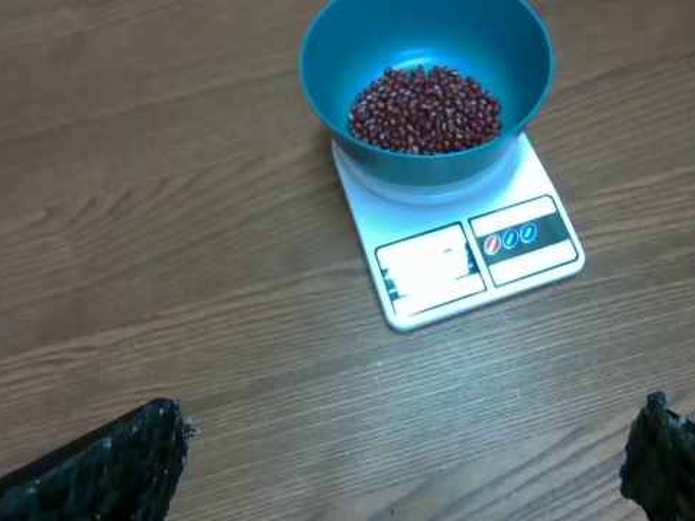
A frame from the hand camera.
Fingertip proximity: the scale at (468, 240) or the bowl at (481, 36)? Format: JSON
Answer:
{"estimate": "scale"}
